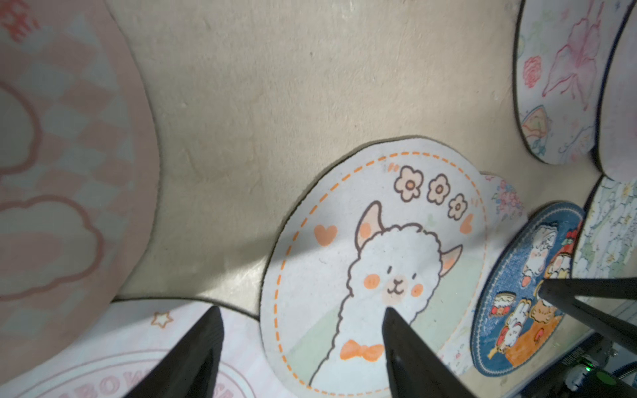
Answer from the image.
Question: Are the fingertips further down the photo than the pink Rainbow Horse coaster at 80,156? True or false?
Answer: True.

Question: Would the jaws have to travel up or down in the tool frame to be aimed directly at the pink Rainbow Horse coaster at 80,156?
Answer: It's up.

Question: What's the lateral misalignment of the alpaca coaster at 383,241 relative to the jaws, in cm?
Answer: 4.5cm right, roughly.

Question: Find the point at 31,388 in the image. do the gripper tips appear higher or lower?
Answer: In the image, the gripper tips appear higher than the point at 31,388.

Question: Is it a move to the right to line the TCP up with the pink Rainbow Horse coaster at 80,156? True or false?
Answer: False.

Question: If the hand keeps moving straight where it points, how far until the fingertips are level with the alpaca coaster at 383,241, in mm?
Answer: The alpaca coaster at 383,241: 49mm.

